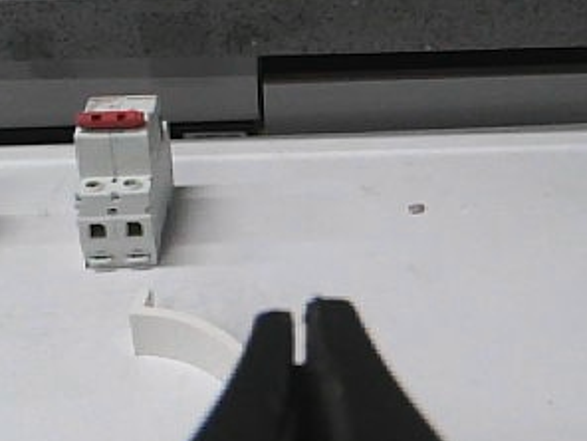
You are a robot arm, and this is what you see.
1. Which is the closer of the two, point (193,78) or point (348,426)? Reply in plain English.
The nearer one is point (348,426).
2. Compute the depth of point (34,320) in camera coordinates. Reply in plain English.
17.6 inches.
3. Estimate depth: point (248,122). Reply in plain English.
Close to 23.5 inches.
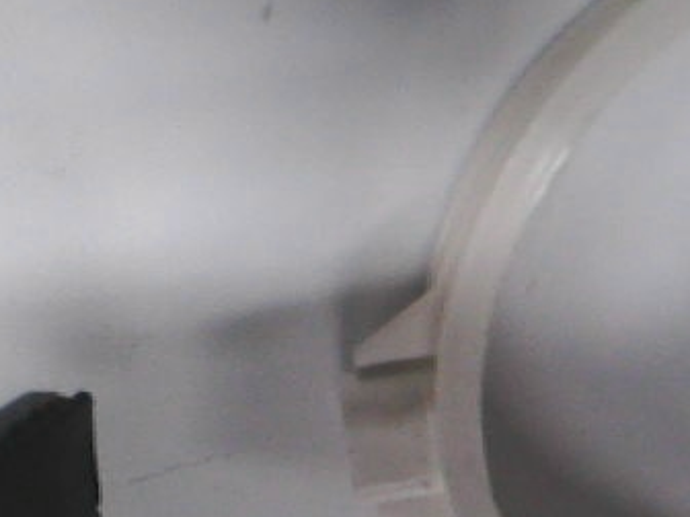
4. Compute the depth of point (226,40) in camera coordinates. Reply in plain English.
5.2 inches.
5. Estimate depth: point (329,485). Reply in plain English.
Close to 5.8 inches.
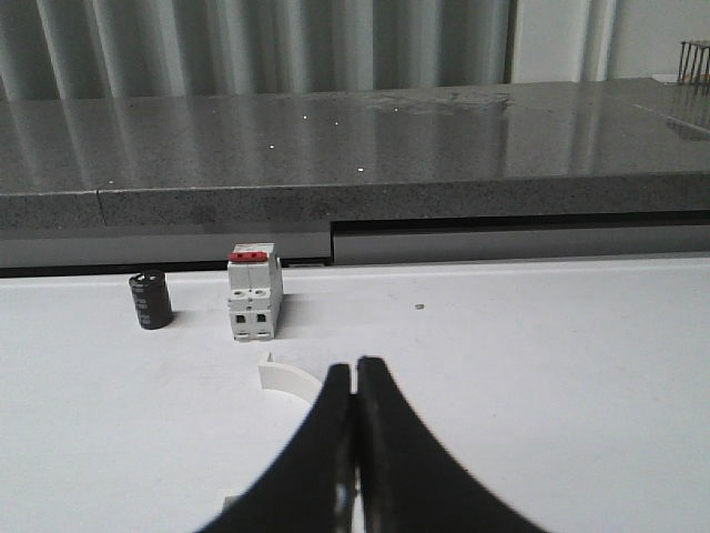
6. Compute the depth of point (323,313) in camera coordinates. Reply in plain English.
20.0 inches.
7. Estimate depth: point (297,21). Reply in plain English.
Close to 46.3 inches.
